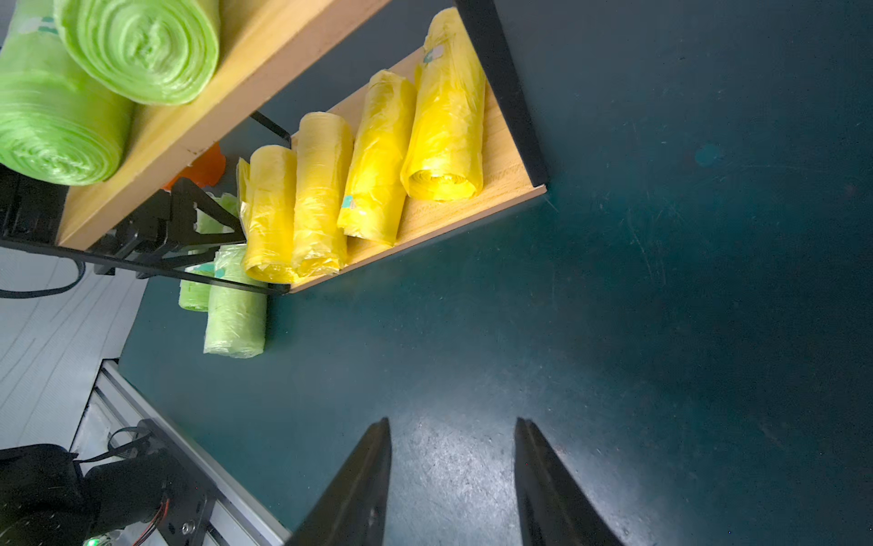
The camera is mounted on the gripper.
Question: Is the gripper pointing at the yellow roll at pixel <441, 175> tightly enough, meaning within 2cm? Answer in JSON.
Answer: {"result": false}

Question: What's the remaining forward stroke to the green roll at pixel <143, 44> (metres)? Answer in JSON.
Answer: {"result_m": 0.076}

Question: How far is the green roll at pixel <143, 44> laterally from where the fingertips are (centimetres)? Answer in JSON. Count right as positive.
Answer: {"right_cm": -11.5}

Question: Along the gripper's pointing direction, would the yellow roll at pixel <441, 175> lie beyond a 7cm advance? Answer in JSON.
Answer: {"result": true}

